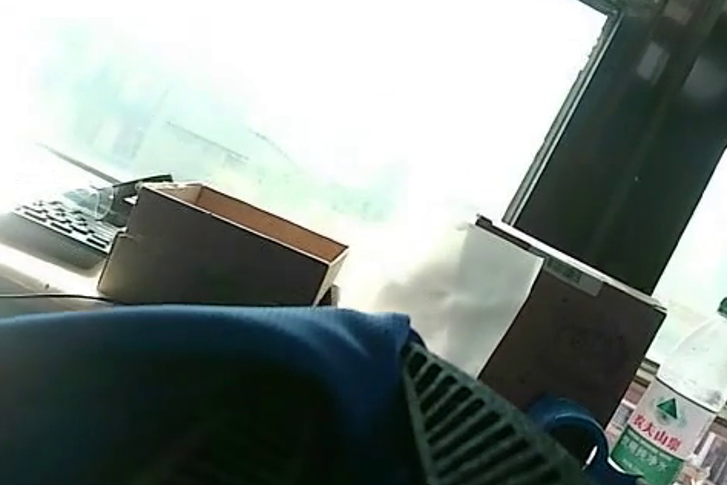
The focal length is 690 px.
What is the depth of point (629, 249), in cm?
79.9
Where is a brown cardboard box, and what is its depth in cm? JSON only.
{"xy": [195, 244], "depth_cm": 67.9}
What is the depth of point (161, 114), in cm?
88.9
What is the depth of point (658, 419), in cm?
76.2
